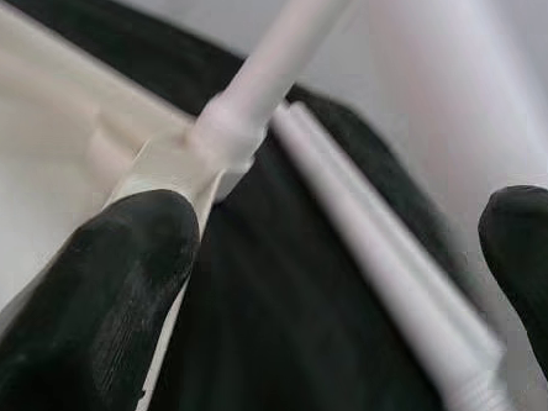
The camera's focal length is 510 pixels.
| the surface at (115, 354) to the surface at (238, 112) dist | 0.241 m |
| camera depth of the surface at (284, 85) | 0.292 m |
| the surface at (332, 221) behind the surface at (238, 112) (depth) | 0.130 m |
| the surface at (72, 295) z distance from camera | 0.064 m |
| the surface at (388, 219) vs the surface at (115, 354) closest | The surface at (115, 354) |
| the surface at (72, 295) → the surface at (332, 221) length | 0.371 m |
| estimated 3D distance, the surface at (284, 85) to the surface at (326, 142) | 0.165 m |
